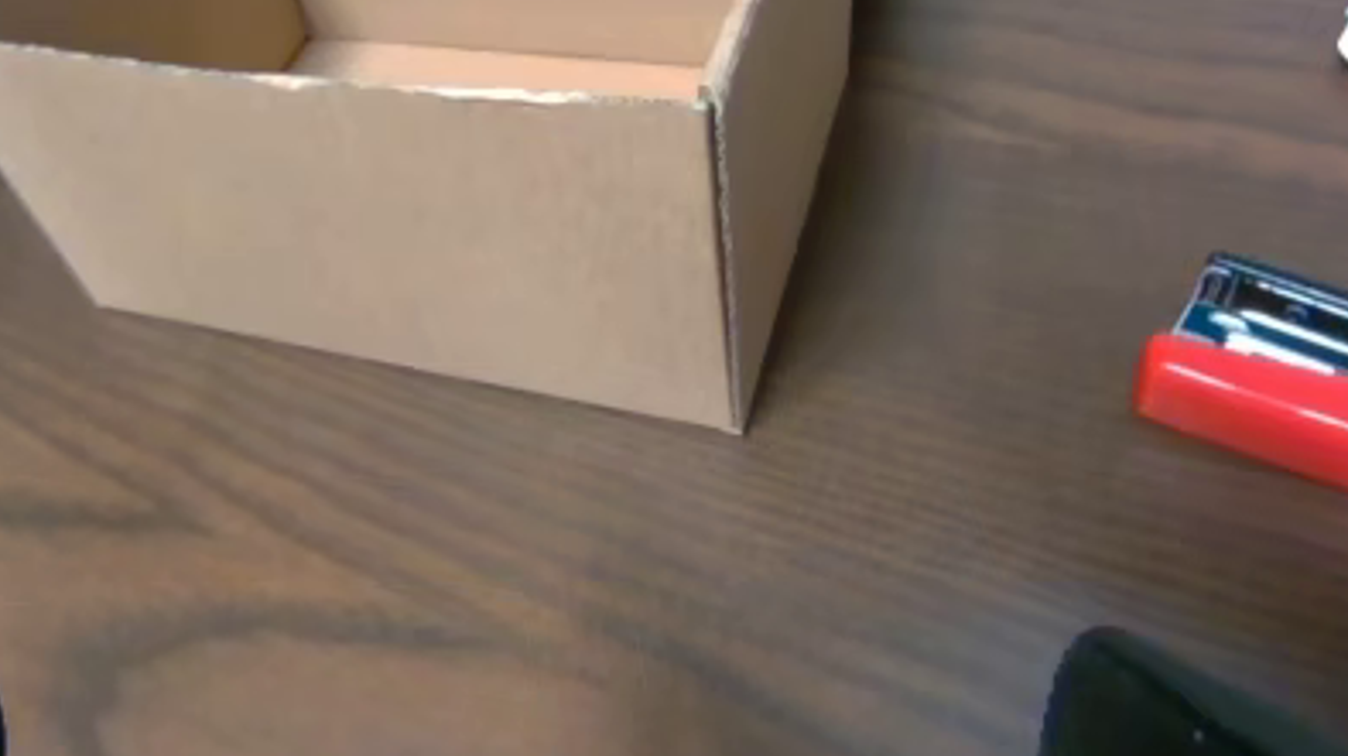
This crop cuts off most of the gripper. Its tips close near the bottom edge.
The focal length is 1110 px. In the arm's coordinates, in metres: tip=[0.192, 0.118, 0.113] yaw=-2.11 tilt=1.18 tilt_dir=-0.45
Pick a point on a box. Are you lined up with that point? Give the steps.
Box: pixel (275, 46)
Going straight down, the gripper lands: below the image
Error right in the image ≈ -0.105 m
Error up in the image ≈ 0.280 m
Image right, in the arm's axes = (cos(yaw), sin(yaw)) = (cos(-2.11), sin(-2.11)) = (-0.513, -0.858)
Image up, in the arm's axes = (-sin(yaw), cos(yaw)) = (0.858, -0.513)
Move = error right × image right + error up × image up = -0.105 × (-0.513, -0.858) + 0.280 × (0.858, -0.513) = (0.294, -0.054) m
New position = tip + move = (0.192, 0.118) + (0.294, -0.054) = (0.486, 0.064) m
Length of the move = √(0.294² + (-0.054)²) = 0.299 m
Lined up (within 0.02 m)? 0.299 ≥ 0.02, so no
